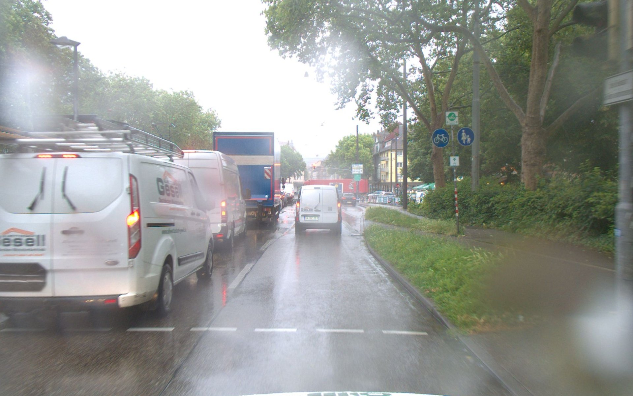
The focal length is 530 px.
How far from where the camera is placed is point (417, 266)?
953cm

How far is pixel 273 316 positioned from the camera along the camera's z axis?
21671 millimetres

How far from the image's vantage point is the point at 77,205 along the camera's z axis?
5.71 meters

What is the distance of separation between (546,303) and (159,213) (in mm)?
4703

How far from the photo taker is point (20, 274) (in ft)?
17.4

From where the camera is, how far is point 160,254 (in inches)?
247

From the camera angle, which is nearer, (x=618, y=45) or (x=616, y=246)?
(x=618, y=45)

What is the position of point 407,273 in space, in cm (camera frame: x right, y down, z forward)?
(155, 134, 959)

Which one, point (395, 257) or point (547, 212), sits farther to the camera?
point (547, 212)

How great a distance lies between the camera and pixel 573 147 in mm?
37310

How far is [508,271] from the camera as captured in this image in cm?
788

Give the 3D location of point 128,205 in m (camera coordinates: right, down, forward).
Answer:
(-2.11, 0.11, 5.81)

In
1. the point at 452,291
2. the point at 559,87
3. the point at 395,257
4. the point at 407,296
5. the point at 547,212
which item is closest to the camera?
the point at 452,291

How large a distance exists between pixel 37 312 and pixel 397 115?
35336mm

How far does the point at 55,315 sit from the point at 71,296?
0.76 ft

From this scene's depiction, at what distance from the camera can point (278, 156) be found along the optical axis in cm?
2224

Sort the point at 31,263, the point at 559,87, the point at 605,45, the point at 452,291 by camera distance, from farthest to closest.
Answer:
1. the point at 559,87
2. the point at 452,291
3. the point at 31,263
4. the point at 605,45

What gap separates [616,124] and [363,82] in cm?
1517

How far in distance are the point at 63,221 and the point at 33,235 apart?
323 mm

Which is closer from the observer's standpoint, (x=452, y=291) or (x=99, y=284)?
(x=99, y=284)

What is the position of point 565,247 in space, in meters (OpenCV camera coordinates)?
(5.84, 1.20, 12.71)

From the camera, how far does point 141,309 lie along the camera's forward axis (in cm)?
624

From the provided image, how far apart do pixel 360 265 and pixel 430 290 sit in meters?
3.64
